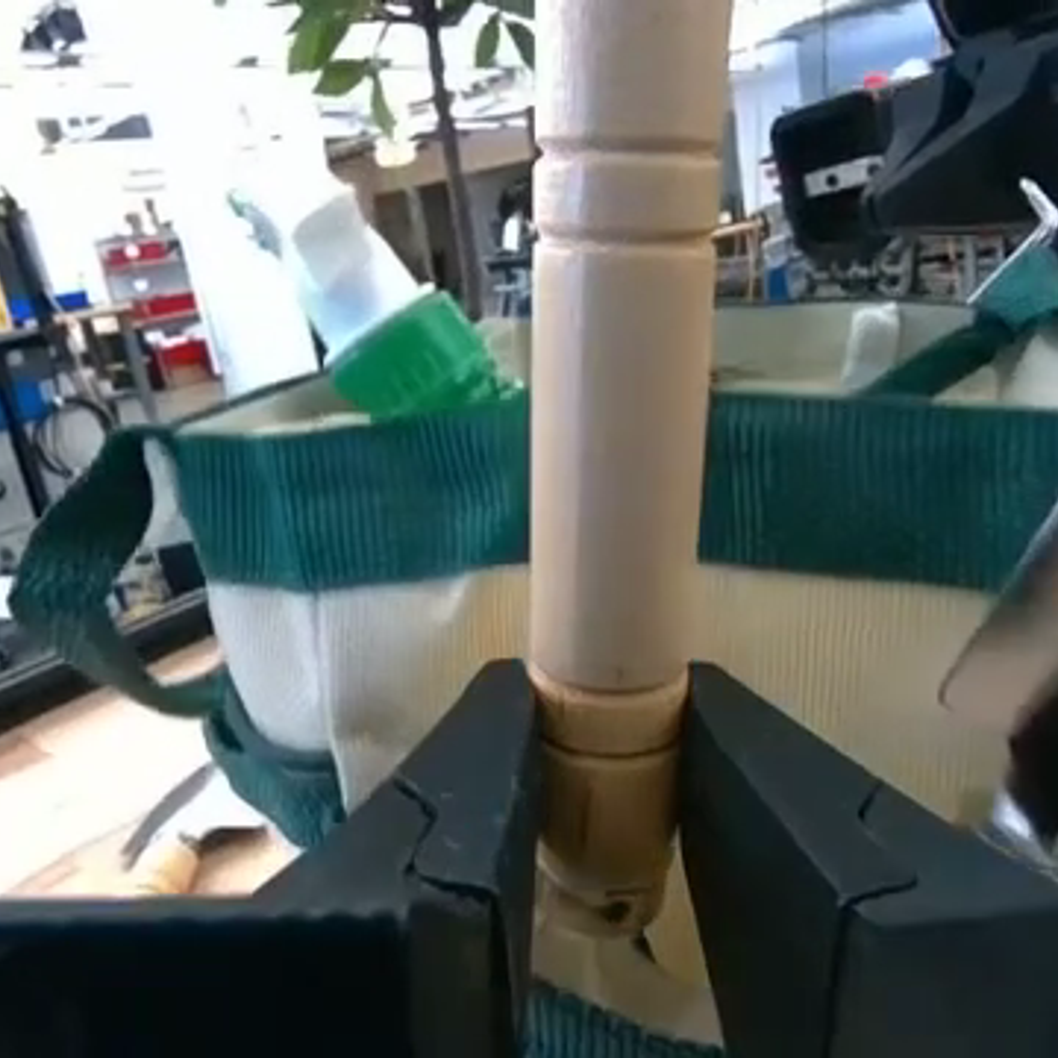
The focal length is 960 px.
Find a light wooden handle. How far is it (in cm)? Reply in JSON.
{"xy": [624, 383], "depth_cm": 8.3}
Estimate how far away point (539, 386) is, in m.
0.087
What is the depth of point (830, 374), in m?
0.218
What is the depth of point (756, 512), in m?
0.109
